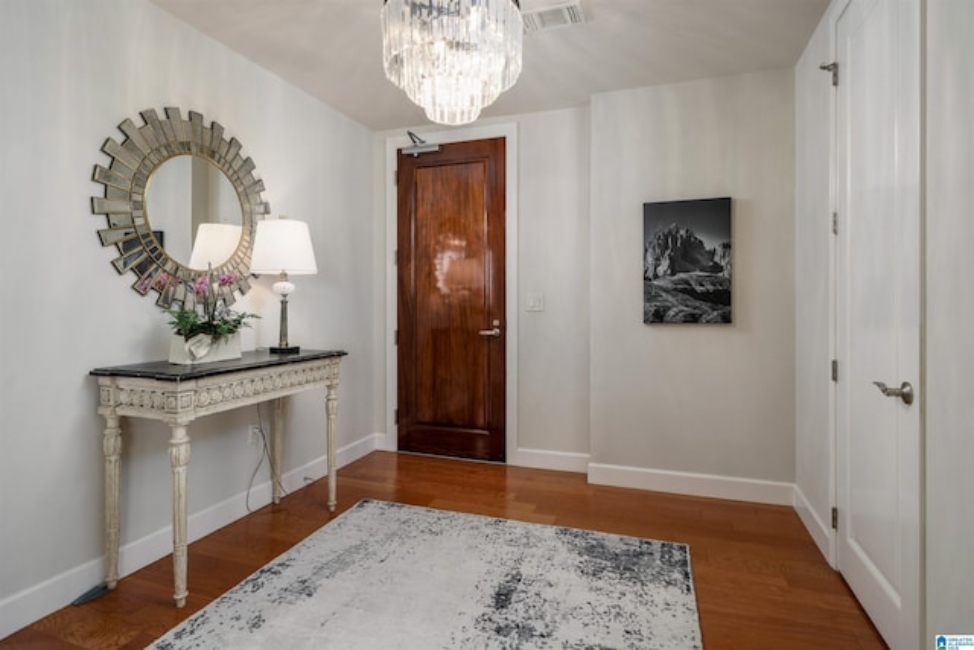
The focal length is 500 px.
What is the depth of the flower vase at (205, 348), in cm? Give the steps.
Endpoints: (169, 350), (241, 347)
Physical span ≈ 32.3 cm
Span in the image = √((241 - 169)² + (350 - 347)²) = 72 px
Depth = focal length × physical span / span in the image = 500 × 32.3 / 72 = 224.3 cm
